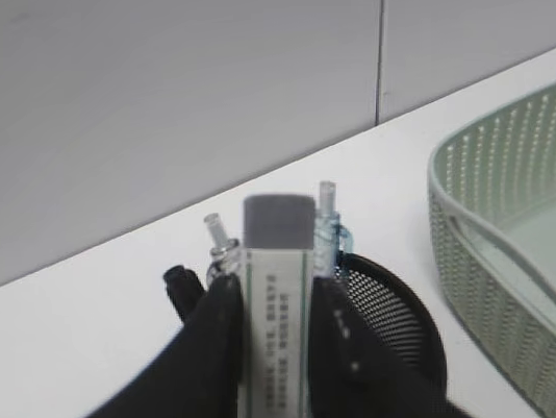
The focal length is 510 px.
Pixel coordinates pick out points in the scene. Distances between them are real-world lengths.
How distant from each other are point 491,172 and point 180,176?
191mm

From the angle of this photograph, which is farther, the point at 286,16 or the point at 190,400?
the point at 286,16

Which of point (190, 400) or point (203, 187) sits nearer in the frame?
point (190, 400)

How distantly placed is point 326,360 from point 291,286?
0.059 ft

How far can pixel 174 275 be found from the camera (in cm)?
17.1

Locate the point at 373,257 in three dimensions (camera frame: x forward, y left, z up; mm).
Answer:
(312, -57, -29)

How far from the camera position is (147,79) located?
11.28 inches

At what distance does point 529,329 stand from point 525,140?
0.411 ft

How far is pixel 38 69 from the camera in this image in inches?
10.02

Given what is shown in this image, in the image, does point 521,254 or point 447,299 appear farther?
point 447,299

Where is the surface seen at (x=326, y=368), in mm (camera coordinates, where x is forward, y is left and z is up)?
(94, -9, -28)

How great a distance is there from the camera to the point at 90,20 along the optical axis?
0.252 m

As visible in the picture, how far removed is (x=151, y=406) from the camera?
0.071 meters

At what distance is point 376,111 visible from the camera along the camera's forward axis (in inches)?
15.65

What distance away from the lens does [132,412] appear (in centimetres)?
6.9

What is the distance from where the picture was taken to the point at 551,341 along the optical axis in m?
0.186

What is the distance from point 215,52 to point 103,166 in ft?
0.316

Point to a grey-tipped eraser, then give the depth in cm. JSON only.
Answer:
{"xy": [274, 305], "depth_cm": 10.7}
